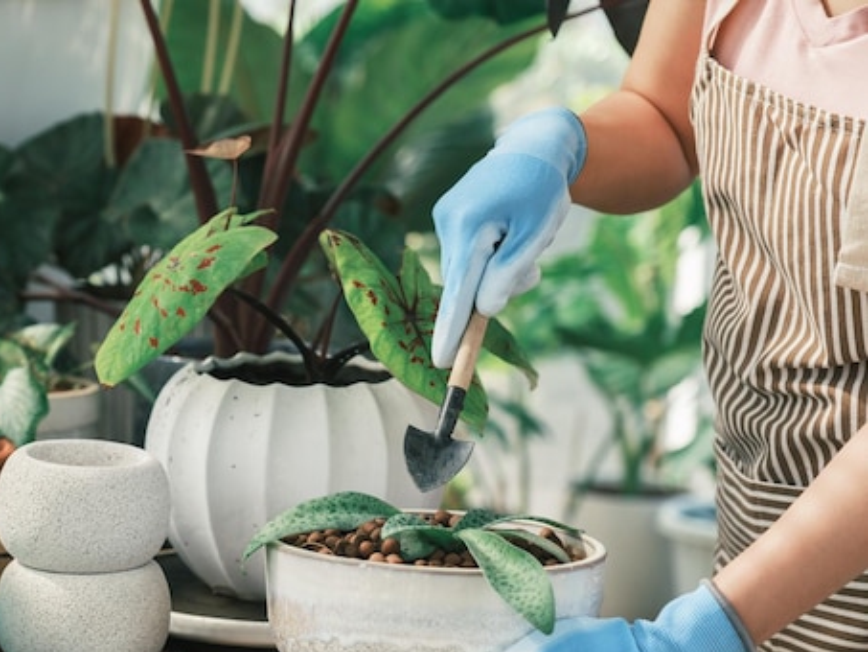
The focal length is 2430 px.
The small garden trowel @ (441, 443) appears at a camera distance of 1.64 m.
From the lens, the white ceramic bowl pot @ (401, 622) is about 1.53 m away.
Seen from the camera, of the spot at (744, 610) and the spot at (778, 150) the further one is the spot at (778, 150).
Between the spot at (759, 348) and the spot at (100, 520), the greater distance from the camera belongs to the spot at (759, 348).
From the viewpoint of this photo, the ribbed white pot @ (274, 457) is 1.79 m away.
